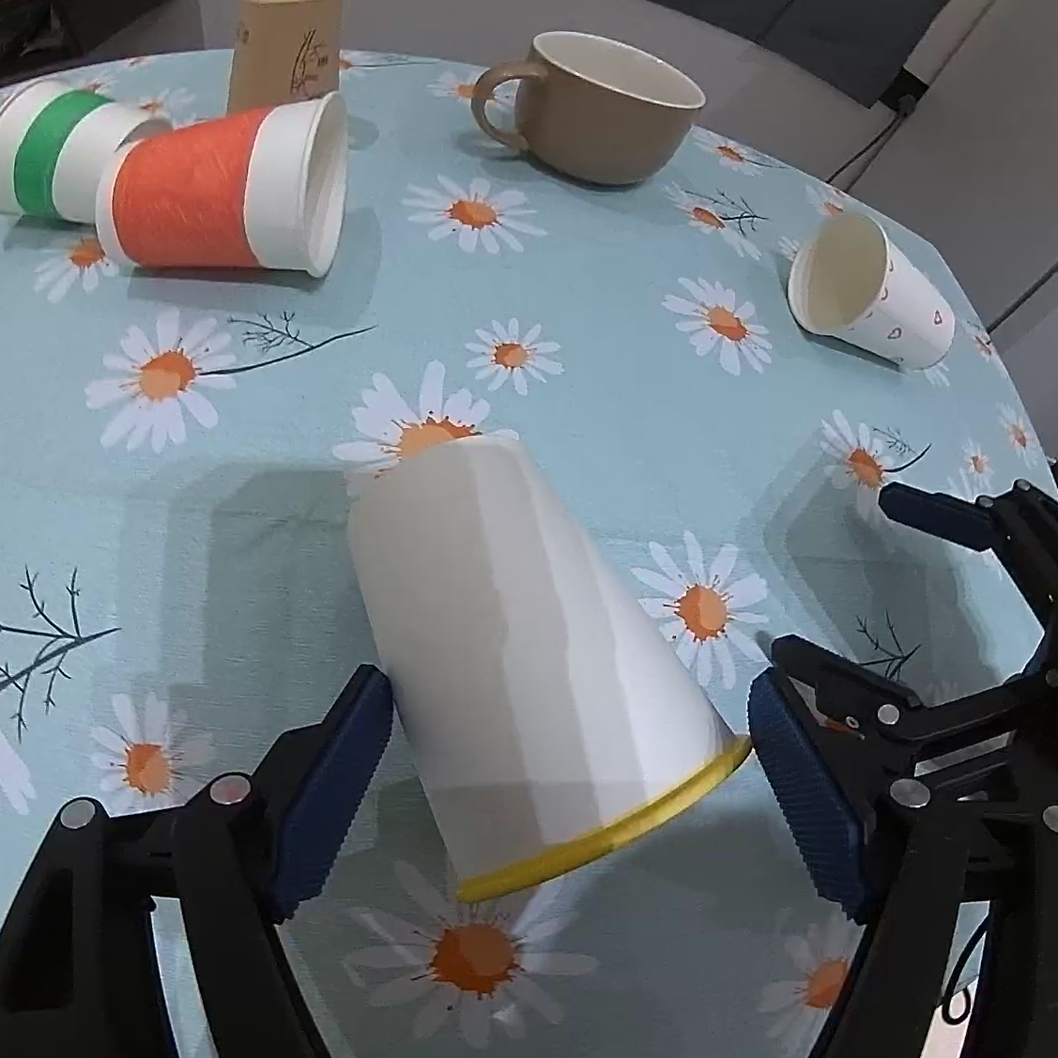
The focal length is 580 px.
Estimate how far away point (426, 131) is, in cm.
26.3
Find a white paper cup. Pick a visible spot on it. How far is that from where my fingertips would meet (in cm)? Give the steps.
Where the fingertips would meet: at (565, 677), depth ≈ 13.1 cm
White paper cup: at (522, 656), depth ≈ 10.5 cm
Ahead = object depth − fingertip depth = 10.5 − 13.1 = -2.6 cm
Right of the fingertips ≈ -0.8 cm
Down from the fingertips ≈ -1.1 cm
Straight-line distance = √(ahead² + right² + down²) = √((-2.6)² + (-0.8)² + (-1.1)²) = 2.9 cm
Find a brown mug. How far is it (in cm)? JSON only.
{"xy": [606, 106], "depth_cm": 22.3}
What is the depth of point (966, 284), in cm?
65.8
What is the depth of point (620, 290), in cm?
24.7
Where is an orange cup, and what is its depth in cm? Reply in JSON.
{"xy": [223, 186], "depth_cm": 13.9}
